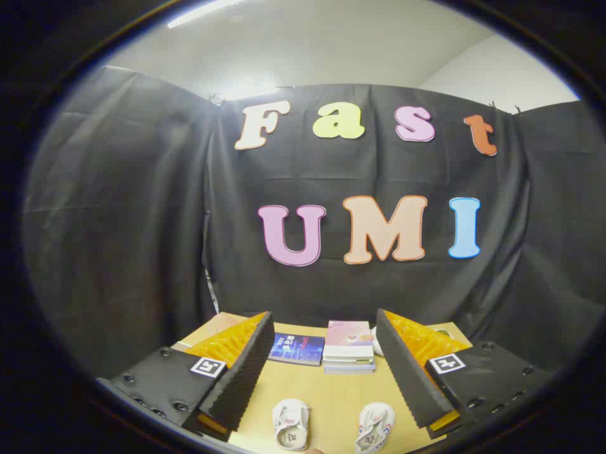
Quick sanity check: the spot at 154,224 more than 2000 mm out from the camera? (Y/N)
N
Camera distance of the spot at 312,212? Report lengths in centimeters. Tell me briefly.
The range from the camera to the spot at 312,212 is 90 cm.
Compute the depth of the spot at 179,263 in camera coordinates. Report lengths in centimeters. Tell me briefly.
In this image, the depth of the spot at 179,263 is roughly 90 cm.
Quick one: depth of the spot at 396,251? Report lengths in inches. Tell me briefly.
Along the camera's viewing axis, the spot at 396,251 is 32 in out.
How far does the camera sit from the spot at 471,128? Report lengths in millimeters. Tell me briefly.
From the viewpoint of this photo, the spot at 471,128 is 689 mm away.
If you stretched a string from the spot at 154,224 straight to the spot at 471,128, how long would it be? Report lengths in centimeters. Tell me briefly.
From the spot at 154,224 to the spot at 471,128 it is 165 cm.
